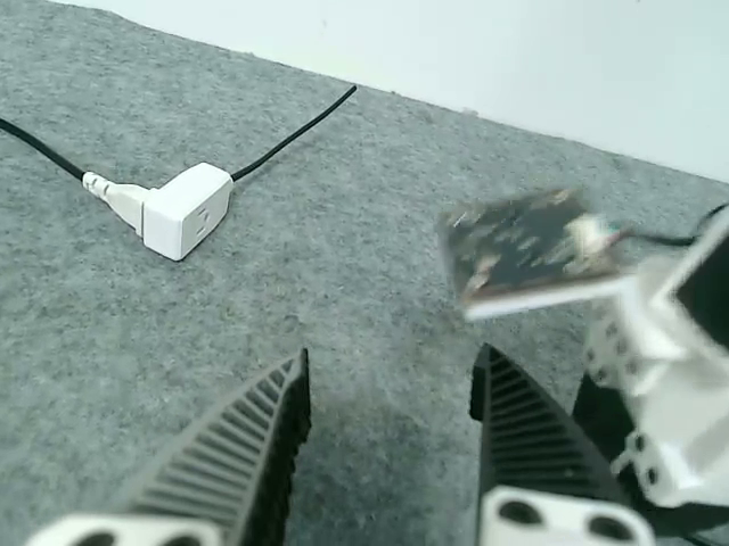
Estimate the distance from the camera to the surface at (287,108). Roughly is fine. Say it as you would aloud. Twenty-eight centimetres
At what distance from the camera does the surface at (353,488) appear? Roughly is fine. Say it as you would aloud. Seventeen centimetres
What is the depth value of the surface at (246,204)? Roughly is fine. Say it as you would aloud. Twenty-one centimetres
i need the depth for the surface at (166,125)
Roughly is fine. Say it as you would aloud. Twenty-four centimetres
Do you think the surface at (631,110) or the surface at (236,323) is closer to the camera? The surface at (236,323)
What's the depth to the surface at (251,245)? Roughly is fine. Say it as you would aloud. Twenty centimetres
Please give distance of the surface at (251,245) from the surface at (166,125). Roughly is fine. Say it as you would aloud. Nine centimetres
